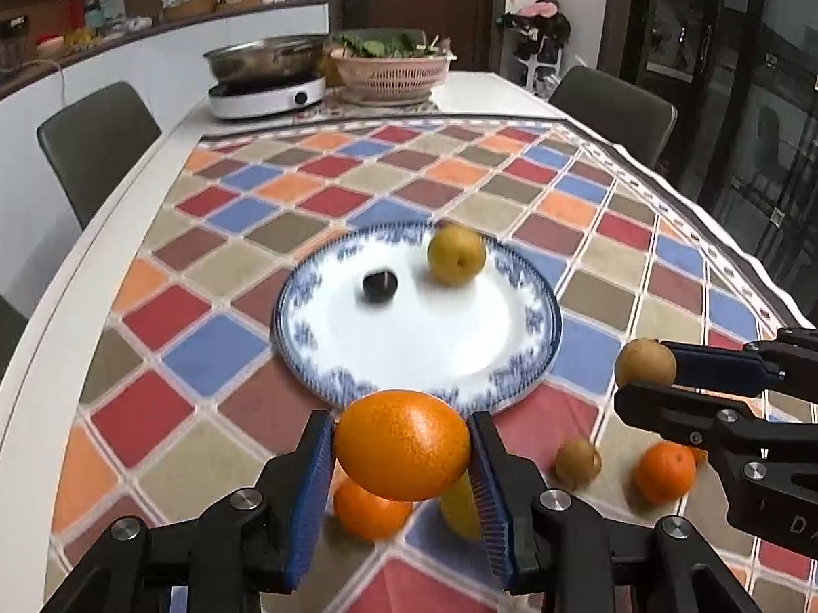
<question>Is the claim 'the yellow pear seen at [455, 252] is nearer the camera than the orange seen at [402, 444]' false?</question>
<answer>Yes.</answer>
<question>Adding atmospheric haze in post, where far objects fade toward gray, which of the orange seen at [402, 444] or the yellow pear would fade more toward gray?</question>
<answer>The yellow pear.</answer>
